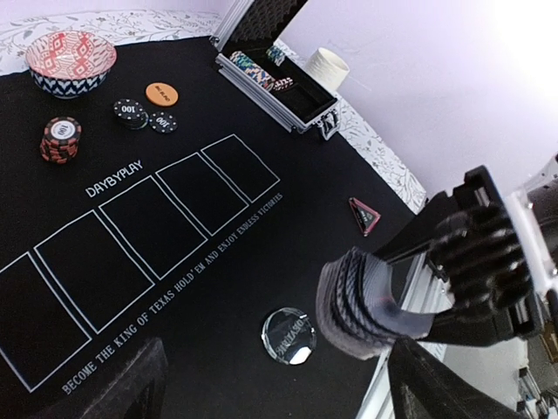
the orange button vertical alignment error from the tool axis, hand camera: Up by 6 cm.
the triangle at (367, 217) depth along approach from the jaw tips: 36 cm.
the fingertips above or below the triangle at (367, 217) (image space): Below.
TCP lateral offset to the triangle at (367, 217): Right by 15 cm.
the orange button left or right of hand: Left.
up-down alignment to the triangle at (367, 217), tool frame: Down by 13 cm.
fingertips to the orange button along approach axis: 35 cm.
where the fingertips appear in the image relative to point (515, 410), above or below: Above.
